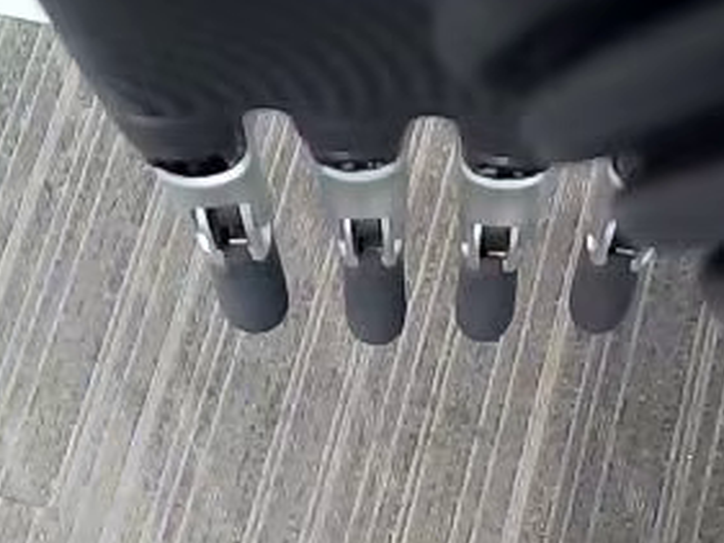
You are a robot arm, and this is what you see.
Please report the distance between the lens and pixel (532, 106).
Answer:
~3.0 in.
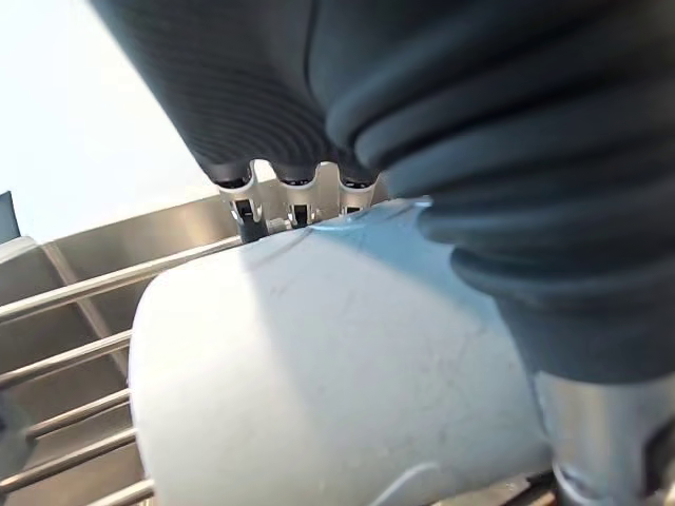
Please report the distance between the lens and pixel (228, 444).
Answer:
~2.5 in.
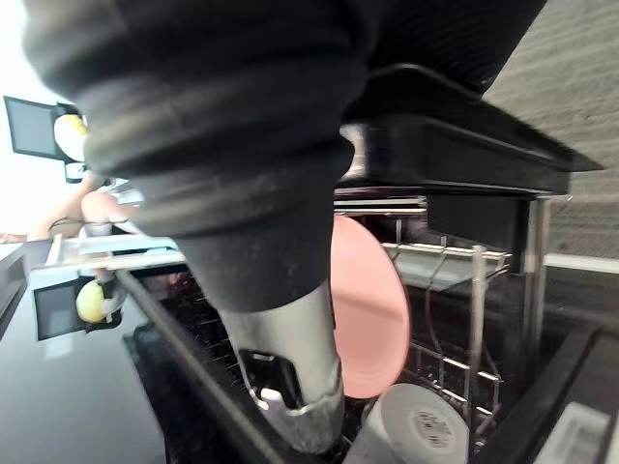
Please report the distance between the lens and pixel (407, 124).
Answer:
~2.4 in.
